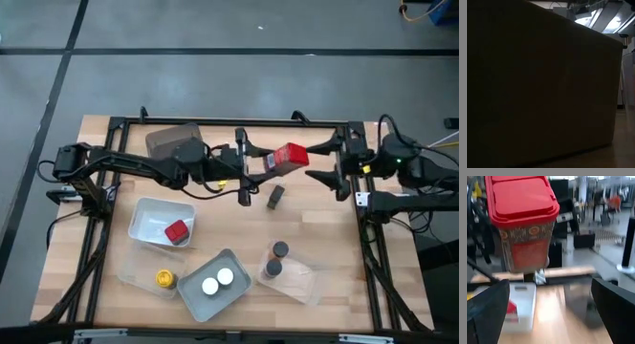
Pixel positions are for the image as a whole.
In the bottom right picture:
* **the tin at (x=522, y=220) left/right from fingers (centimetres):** 1.8 to the left
